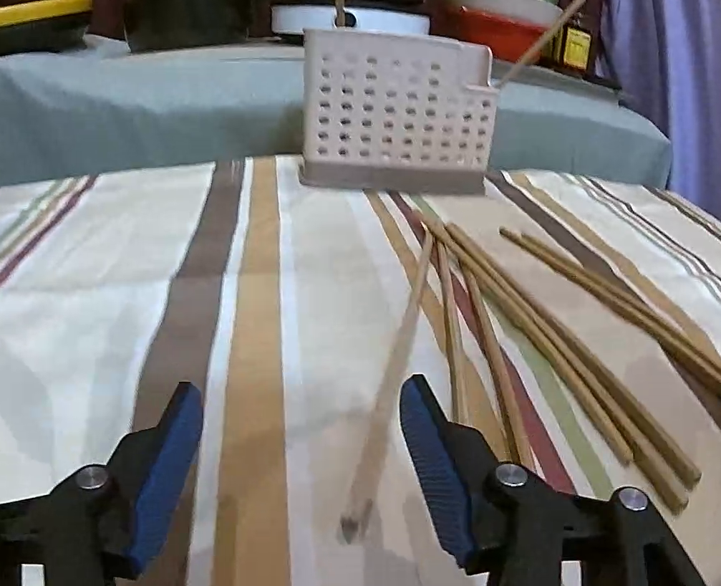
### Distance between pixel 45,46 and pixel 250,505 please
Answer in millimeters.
728 mm

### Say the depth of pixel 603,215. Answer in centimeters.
43 cm

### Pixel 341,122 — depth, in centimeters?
37 cm

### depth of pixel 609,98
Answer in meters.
0.67 m

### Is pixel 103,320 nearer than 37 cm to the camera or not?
yes

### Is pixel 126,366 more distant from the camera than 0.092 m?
yes

